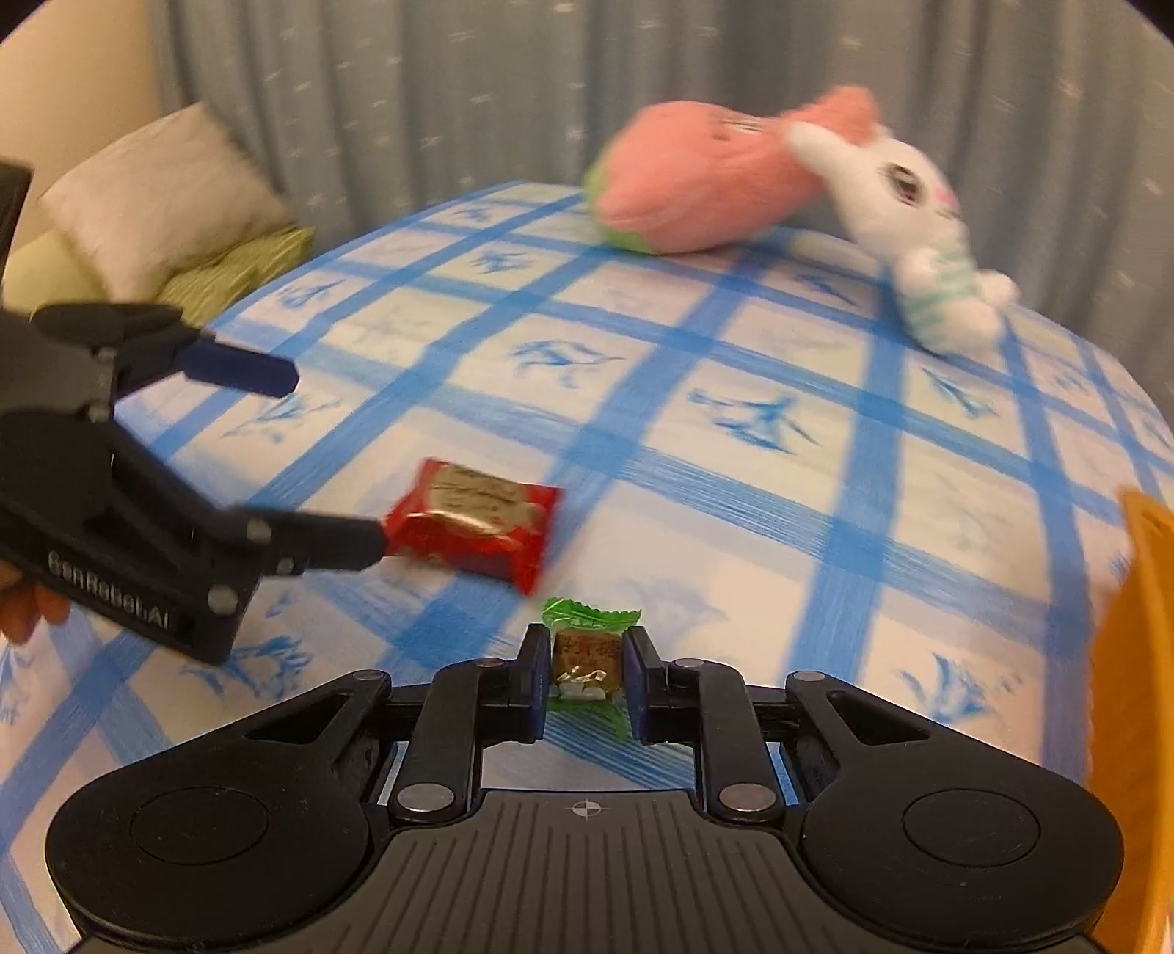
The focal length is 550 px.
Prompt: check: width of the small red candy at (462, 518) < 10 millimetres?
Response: No

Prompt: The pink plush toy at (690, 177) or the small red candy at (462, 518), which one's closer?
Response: The small red candy

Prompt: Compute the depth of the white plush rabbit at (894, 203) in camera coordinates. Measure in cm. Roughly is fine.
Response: 26 centimetres

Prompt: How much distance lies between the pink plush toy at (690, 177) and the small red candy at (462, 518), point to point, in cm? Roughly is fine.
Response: 29 centimetres

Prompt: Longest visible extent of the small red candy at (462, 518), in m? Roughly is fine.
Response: 0.05 metres

